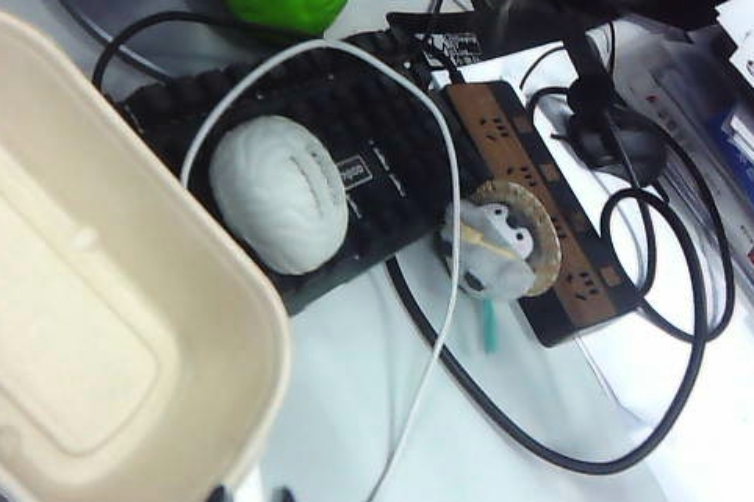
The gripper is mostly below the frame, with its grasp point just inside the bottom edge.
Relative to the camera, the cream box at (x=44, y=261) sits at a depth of 27 centimetres.
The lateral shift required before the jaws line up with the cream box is 10 centimetres to the left.
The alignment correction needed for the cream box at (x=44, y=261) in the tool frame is 10 centimetres to the left and 7 centimetres down.
